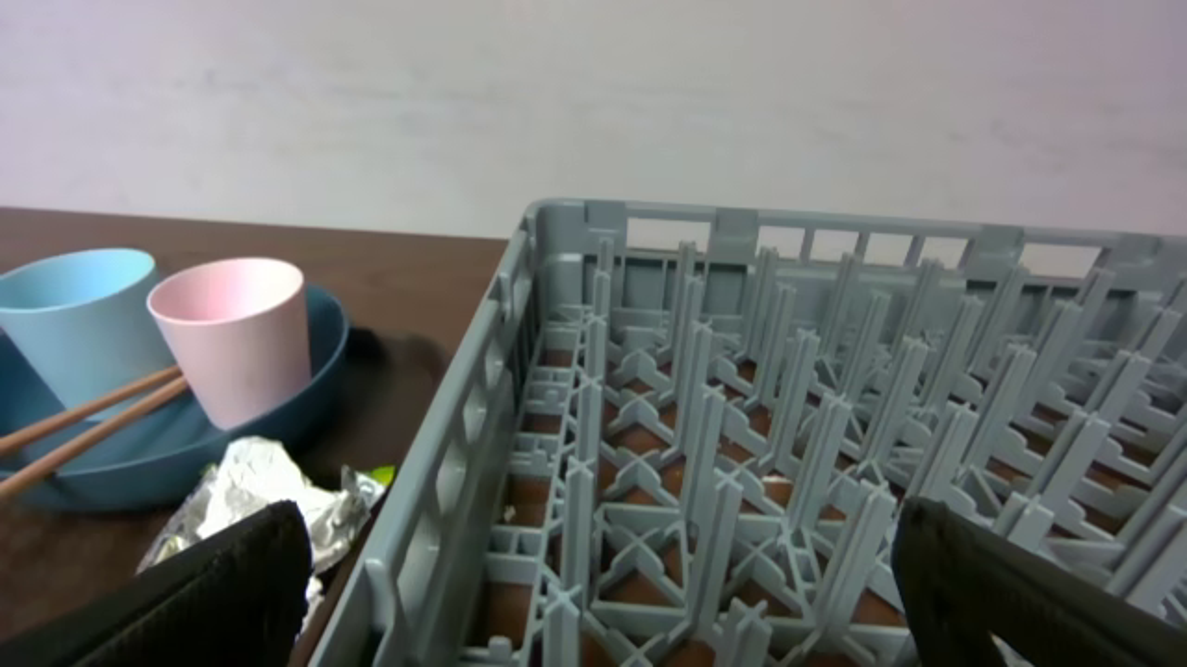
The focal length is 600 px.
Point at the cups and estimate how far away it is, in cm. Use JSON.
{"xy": [230, 334], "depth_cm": 29.7}
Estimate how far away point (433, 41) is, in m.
0.520
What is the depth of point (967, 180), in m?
0.531
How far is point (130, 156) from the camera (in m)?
0.602
